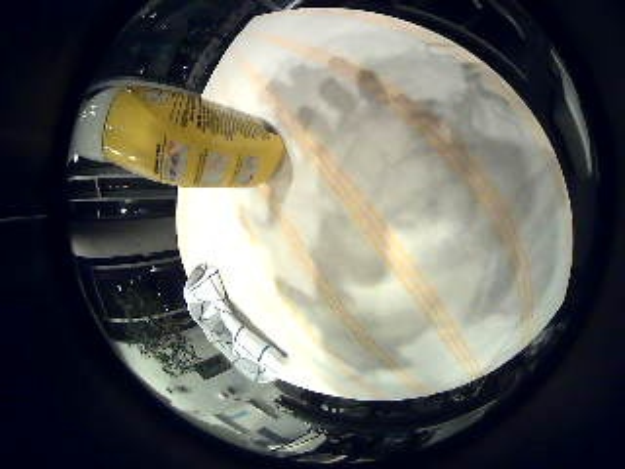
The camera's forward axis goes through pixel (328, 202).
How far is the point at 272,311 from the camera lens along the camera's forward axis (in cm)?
14.7

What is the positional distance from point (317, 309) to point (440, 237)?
119 mm

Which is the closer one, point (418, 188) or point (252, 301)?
point (418, 188)

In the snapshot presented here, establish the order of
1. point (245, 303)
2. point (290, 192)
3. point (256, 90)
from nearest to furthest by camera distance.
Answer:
point (290, 192)
point (256, 90)
point (245, 303)

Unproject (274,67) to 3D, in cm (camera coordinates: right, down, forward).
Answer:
(-7.7, -16.6, 14.8)

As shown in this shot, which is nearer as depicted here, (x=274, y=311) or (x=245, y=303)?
(x=274, y=311)

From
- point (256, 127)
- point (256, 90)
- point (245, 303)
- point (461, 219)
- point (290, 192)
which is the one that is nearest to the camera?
point (461, 219)

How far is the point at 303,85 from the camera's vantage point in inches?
4.77

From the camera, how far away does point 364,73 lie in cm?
9.3

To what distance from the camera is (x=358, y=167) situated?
97 millimetres

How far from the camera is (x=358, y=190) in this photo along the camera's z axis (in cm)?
9.7

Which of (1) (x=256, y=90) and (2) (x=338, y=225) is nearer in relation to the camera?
(2) (x=338, y=225)

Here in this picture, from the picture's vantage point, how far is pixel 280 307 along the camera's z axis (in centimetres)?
13.8

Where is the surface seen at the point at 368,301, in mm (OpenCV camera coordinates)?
(26, 80, 92)

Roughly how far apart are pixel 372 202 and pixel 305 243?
2.55 inches

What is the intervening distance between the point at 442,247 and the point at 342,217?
6.7 cm

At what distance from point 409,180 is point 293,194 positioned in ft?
0.293

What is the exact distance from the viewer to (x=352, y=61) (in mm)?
98

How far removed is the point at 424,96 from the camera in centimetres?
7.5

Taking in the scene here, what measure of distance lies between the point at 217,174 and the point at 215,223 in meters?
0.209

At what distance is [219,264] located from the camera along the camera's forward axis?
0.728 feet

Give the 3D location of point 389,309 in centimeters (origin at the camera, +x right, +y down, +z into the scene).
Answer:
(4.0, 8.3, 8.4)

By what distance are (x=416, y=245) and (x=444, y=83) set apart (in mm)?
108
